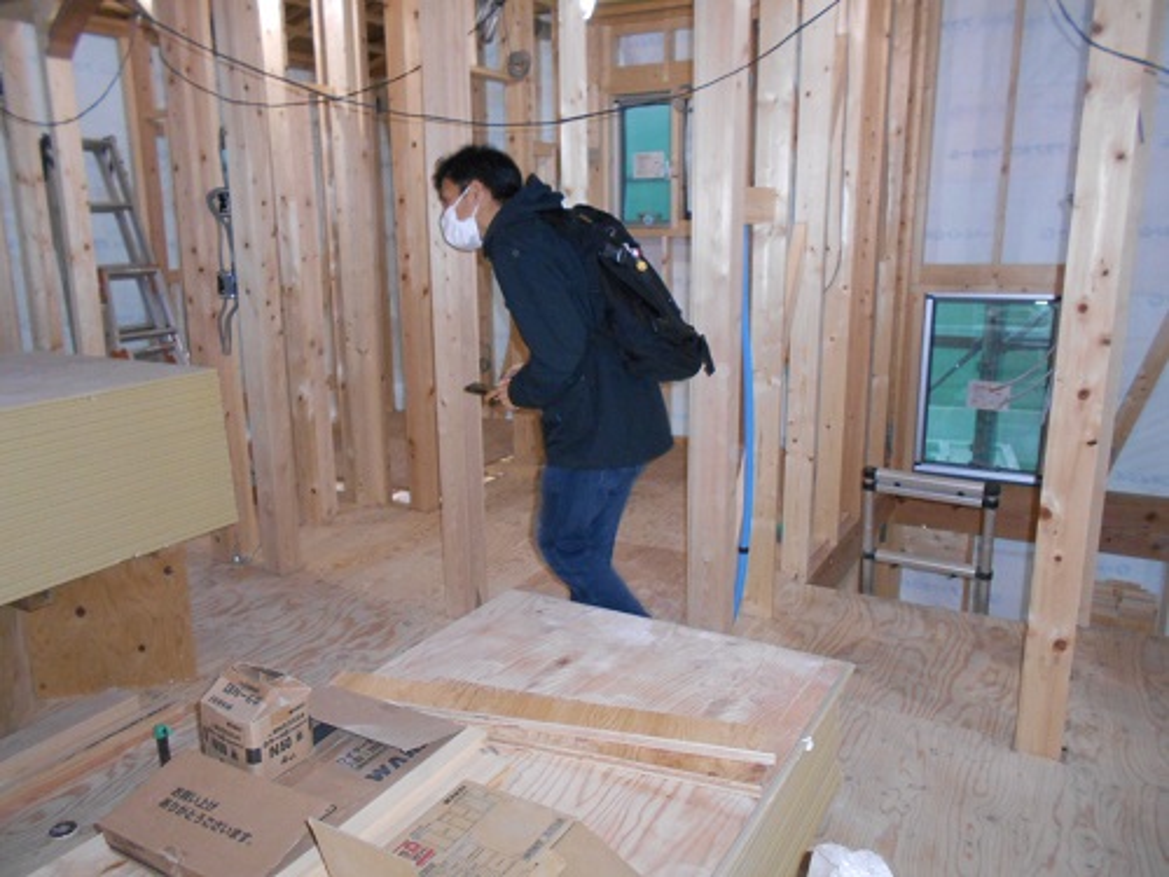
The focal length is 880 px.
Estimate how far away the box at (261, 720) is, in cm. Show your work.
Edge pixels: (196, 721), (311, 722)
Real size ≈ 20.6 cm
Size in the image = √((311 − 196)² + (722 − 721)²) = 115 px
Depth = focal length × real size / size in the image = 880 × 20.6 / 115 = 157.6 cm
